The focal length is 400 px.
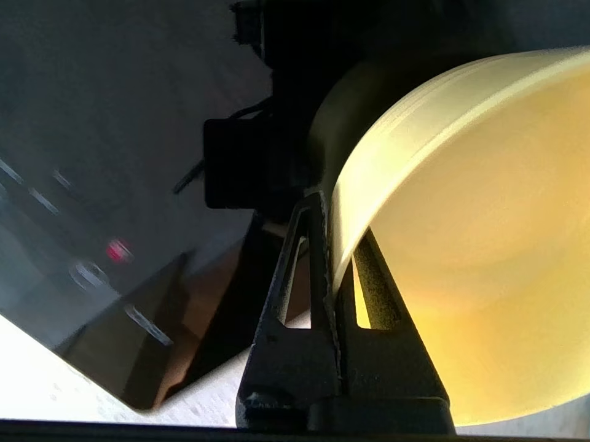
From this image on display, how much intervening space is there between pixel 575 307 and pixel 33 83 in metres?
0.216

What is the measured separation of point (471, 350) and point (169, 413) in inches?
5.65

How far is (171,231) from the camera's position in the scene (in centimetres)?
15.7

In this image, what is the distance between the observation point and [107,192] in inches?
5.85

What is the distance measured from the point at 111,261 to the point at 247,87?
0.286 feet

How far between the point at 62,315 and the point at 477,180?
0.179 m

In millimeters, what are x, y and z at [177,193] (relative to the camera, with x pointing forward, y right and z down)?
(154, -46, -11)

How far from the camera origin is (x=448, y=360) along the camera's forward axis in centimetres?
16.3

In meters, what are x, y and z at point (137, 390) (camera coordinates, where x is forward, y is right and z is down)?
(0.182, -0.073, 0.079)

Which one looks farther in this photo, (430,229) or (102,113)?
(430,229)

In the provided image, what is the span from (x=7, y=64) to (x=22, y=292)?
0.288ft

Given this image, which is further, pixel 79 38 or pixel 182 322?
pixel 182 322

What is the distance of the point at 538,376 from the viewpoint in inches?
5.97

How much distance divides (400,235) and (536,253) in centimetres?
5.9

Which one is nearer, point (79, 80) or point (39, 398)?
point (79, 80)

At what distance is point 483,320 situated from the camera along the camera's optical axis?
6.80 inches

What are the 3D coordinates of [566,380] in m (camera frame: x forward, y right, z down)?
(0.148, 0.099, 0.059)

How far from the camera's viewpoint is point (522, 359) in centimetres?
15.8

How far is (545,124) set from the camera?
0.146m

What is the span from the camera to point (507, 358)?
6.32 inches

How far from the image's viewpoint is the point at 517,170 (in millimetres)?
158
